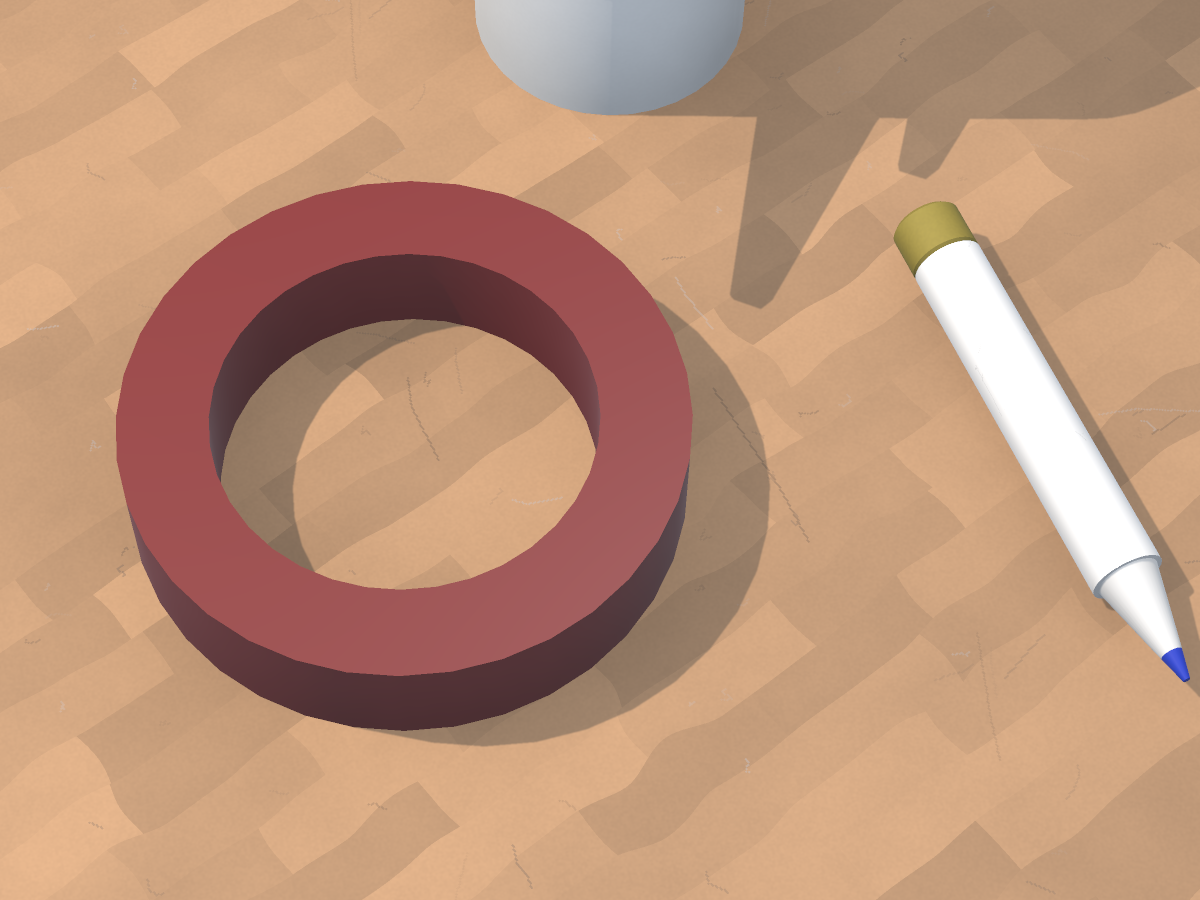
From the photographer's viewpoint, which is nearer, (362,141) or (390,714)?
(390,714)

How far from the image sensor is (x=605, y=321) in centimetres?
57.0

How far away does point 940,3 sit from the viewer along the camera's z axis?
64.3 cm

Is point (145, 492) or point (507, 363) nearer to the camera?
point (145, 492)

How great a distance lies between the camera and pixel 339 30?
636 millimetres

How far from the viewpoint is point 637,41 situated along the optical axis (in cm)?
60.4

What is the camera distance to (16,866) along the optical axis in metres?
0.535

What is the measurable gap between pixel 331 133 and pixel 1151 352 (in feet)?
0.594

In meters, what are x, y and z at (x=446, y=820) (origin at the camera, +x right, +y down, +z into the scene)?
(-0.029, 0.070, 0.541)

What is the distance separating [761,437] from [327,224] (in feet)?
0.321

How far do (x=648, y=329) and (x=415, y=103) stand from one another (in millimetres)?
92

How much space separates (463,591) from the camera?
0.539m

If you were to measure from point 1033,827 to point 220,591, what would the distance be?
15.9cm

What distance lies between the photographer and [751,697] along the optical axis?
1.821ft

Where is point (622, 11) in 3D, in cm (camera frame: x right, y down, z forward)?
(0.5, -9.1, 59.5)

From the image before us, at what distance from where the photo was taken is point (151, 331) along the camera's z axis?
56.7cm

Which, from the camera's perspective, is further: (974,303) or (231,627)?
(974,303)
